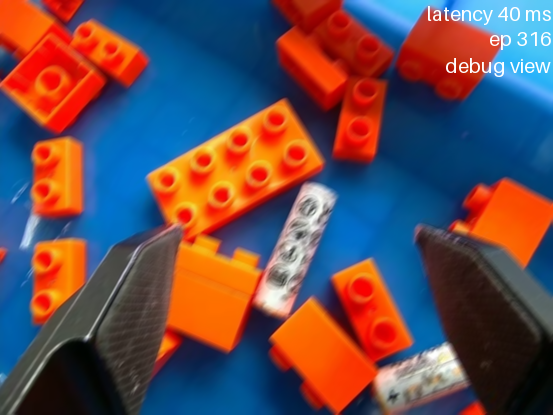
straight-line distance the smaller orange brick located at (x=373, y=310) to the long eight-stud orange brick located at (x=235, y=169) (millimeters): 72
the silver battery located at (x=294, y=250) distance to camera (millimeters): 122
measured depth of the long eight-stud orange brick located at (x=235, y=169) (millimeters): 134
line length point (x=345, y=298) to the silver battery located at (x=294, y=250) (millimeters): 25
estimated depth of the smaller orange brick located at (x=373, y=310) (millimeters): 117
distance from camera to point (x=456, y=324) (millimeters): 81
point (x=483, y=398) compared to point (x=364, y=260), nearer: point (x=483, y=398)
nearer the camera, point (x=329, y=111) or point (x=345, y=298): point (x=345, y=298)
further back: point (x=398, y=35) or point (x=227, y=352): point (x=398, y=35)
